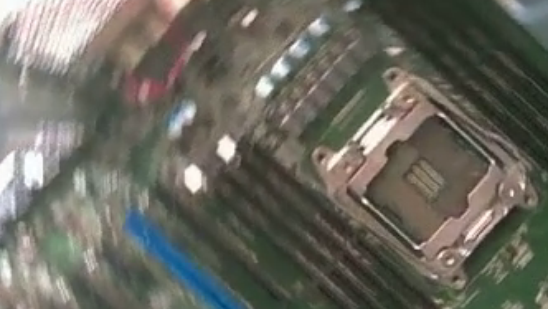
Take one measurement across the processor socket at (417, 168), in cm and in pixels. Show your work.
Physical span: about 8.5 cm
Opposite edges: (363, 124), (492, 229)
Apparent span = sqrt((492 - 363)^2 + (229 - 124)^2) = 166 px
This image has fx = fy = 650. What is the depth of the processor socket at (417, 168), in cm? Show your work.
Depth = focal length * physical span / apparent span = 650 * 8.5 / 166 = 33.3 cm
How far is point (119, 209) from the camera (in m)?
0.335
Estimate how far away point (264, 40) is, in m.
0.337
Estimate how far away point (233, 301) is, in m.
0.332
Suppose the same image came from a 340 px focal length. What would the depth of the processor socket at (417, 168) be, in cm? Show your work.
Depth = focal length * physical span / apparent span = 340 * 8.5 / 166 = 17.4 cm
